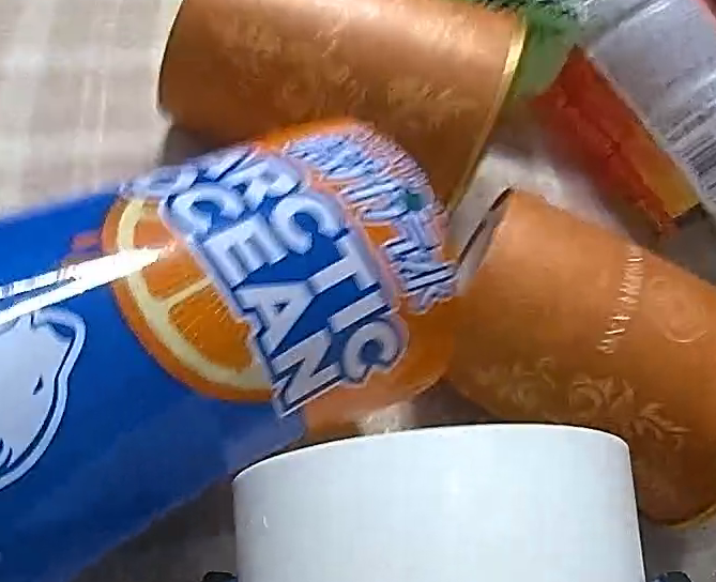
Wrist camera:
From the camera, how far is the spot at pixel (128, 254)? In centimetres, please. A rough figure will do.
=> 9 cm
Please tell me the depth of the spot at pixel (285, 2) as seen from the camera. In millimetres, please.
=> 150 mm
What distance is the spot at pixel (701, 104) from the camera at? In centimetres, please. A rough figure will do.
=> 21 cm
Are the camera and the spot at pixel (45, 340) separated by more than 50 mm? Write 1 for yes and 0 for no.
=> 1
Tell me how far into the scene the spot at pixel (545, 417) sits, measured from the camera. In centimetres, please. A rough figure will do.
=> 15 cm
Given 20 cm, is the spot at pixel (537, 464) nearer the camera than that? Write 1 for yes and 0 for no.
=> 1
